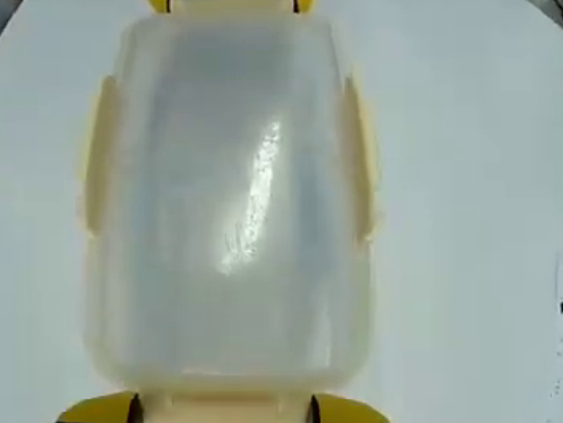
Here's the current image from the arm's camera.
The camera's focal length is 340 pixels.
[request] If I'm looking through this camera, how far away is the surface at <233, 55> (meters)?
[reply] The depth is 0.184 m.
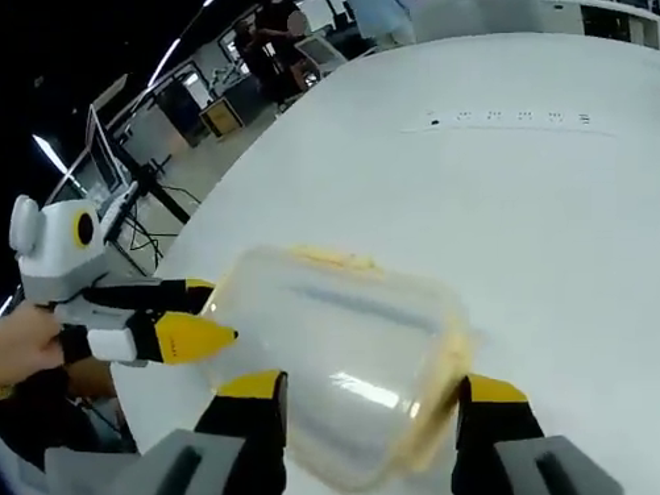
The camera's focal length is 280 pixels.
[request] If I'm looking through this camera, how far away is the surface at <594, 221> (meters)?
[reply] The depth is 0.146 m.
